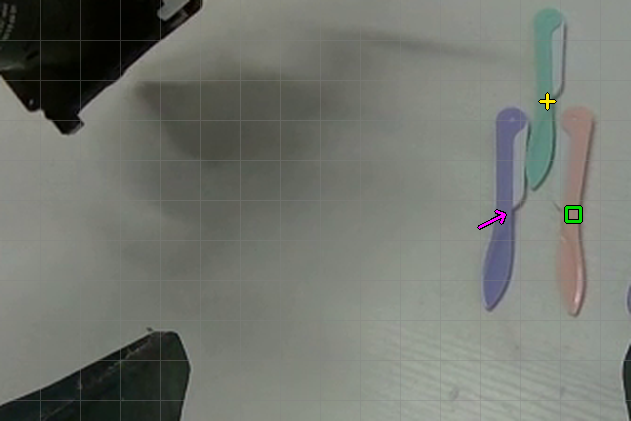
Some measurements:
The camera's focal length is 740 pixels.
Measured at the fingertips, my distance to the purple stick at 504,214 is 215 mm.
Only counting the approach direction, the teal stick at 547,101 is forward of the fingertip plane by 216 mm.
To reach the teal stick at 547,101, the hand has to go right.
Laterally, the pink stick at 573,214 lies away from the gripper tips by 80 mm right.
